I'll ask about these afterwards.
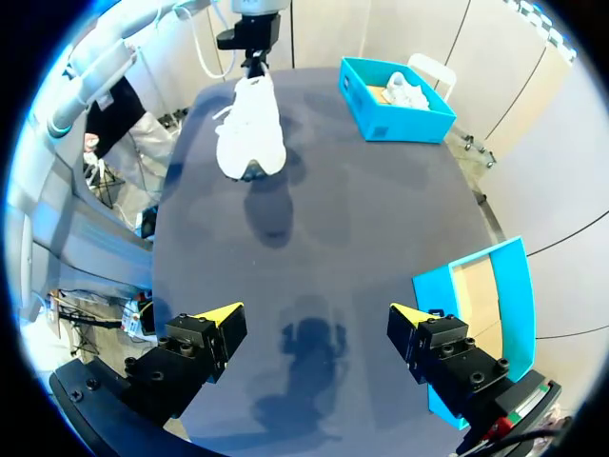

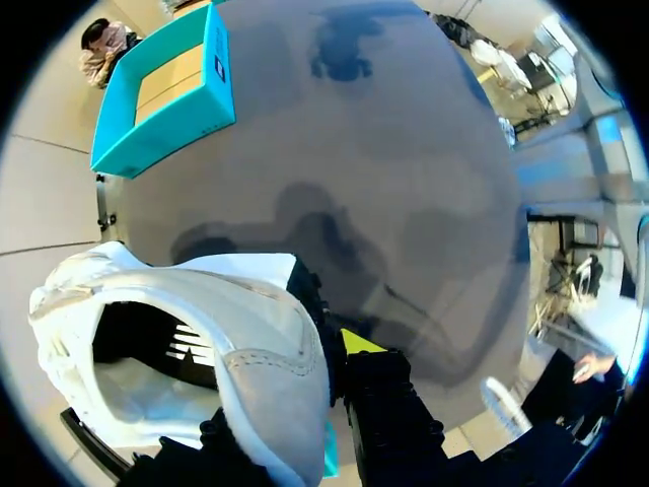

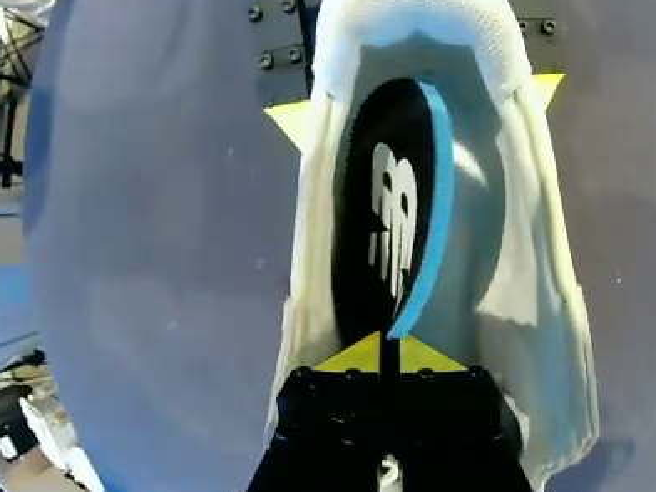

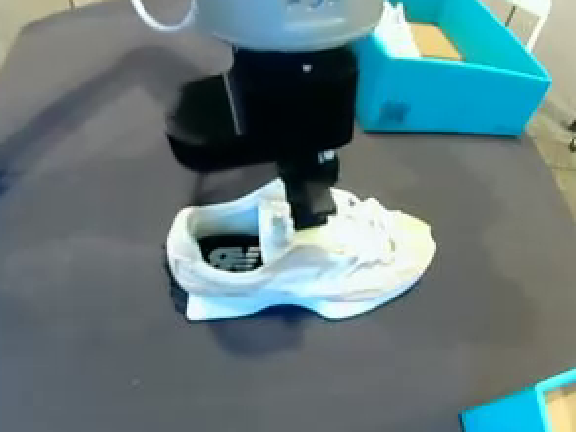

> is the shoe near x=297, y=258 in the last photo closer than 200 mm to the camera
no
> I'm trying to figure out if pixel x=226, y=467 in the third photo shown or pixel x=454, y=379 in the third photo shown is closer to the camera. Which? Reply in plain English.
Checking pixel x=226, y=467 in the third photo shown against pixel x=454, y=379 in the third photo shown, the one with less depth is pixel x=454, y=379 in the third photo shown.
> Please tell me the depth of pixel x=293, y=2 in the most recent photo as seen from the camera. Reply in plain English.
The range from the camera to pixel x=293, y=2 in the most recent photo is 161 mm.
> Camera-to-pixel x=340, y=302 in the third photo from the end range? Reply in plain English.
The photo places pixel x=340, y=302 in the third photo from the end at a depth of 374 mm.
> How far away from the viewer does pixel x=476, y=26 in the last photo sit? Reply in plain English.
The range from the camera to pixel x=476, y=26 in the last photo is 703 mm.
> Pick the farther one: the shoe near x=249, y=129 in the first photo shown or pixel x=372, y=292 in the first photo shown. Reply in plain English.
Between the shoe near x=249, y=129 in the first photo shown and pixel x=372, y=292 in the first photo shown, the more distant from the lens is pixel x=372, y=292 in the first photo shown.
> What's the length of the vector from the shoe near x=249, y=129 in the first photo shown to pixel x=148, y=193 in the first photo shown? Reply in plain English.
The distance from the shoe near x=249, y=129 in the first photo shown to pixel x=148, y=193 in the first photo shown is 1287 mm.
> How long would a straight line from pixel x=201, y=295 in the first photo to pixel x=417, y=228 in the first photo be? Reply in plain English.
Taking depth into account, pixel x=201, y=295 in the first photo and pixel x=417, y=228 in the first photo are 538 mm apart.
